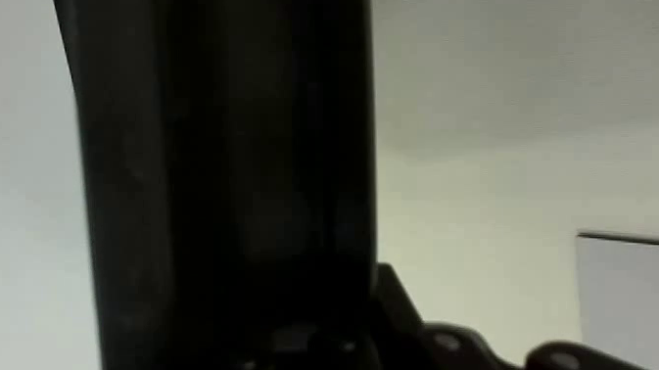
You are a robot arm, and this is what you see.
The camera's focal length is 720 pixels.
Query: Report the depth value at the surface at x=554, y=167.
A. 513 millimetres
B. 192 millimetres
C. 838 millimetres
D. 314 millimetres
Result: A.
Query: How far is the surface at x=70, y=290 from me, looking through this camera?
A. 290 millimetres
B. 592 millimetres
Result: B.
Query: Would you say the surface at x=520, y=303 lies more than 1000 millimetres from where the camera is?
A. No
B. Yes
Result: A.
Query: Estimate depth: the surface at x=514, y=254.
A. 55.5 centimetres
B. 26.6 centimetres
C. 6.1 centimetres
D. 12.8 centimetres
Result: A.
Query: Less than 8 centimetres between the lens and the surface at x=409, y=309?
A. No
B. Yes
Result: A.
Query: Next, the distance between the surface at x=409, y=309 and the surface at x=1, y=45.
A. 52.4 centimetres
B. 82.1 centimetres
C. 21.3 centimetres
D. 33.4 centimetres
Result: A.
